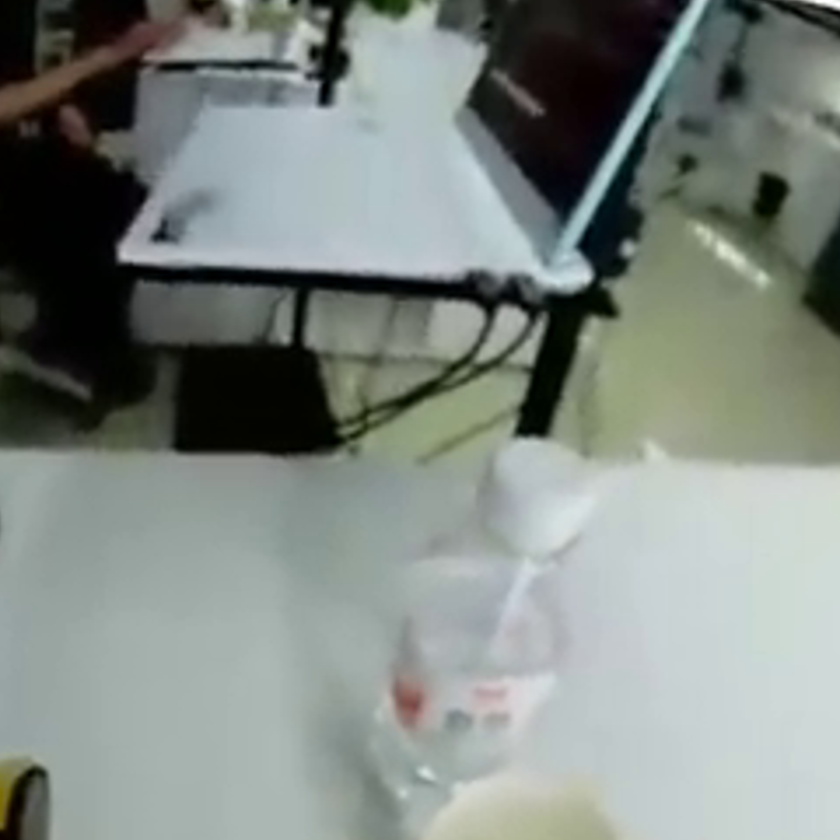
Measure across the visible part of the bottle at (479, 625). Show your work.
True span ≈ 5.4 cm
Endpoints: (404, 610), (565, 643)
Apparent span = √((565 - 404)² + (643 - 610)²) = 164 px
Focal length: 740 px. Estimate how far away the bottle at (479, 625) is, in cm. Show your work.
Depth = focal length · true span / apparent span = 740 · 5.4 / 164 = 24.4 cm
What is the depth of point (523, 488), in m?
0.205
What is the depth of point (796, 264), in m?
3.898
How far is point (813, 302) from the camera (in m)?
3.247
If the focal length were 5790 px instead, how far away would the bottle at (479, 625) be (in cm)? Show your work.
Depth = focal length · true span / apparent span = 5790 · 5.4 / 164 = 190.6 cm
